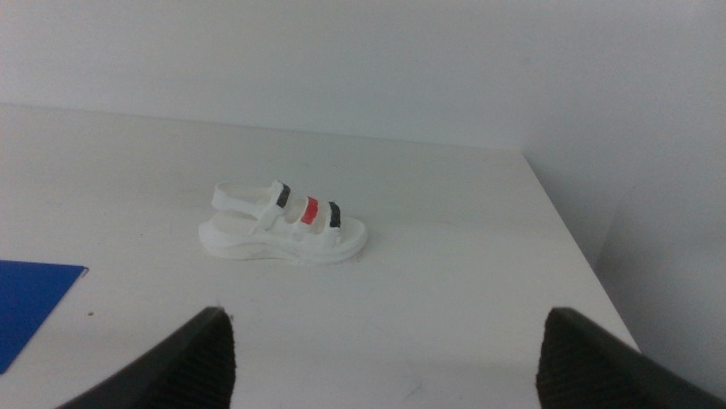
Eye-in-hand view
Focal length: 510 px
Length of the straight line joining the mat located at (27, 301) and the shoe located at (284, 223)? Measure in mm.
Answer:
182 mm.
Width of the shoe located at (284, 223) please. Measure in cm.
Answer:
6.1 cm.
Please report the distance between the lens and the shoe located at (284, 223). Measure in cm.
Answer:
41.2 cm.
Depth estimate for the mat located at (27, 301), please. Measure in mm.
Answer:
346 mm.
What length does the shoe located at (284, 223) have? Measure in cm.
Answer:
13.0 cm.
